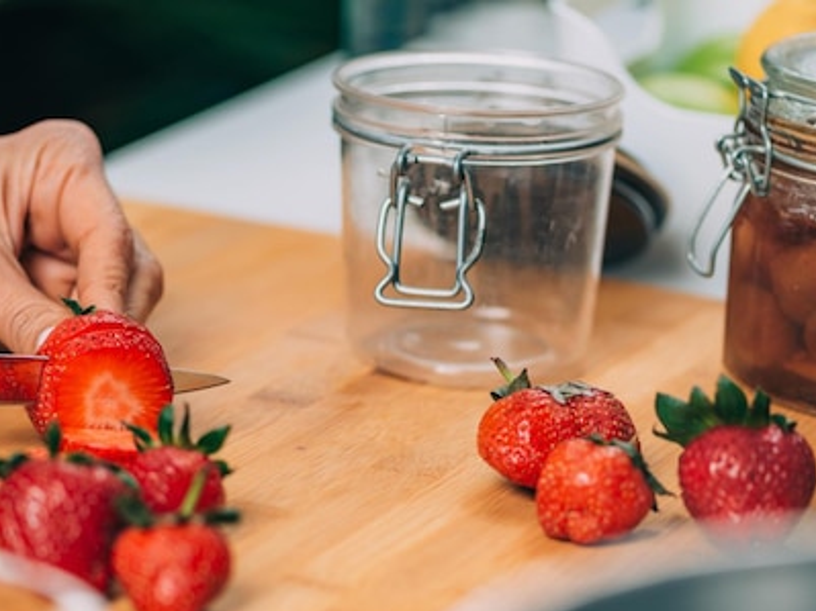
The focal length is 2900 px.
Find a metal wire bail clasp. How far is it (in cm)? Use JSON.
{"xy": [739, 168], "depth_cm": 89.4}
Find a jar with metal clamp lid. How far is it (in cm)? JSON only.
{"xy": [473, 211], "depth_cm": 93.9}
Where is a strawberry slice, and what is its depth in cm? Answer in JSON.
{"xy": [103, 381], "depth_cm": 83.2}
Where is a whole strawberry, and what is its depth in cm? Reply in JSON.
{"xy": [739, 462], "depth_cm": 78.0}
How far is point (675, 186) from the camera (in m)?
1.029
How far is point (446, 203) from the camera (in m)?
0.921
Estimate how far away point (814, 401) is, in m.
0.897
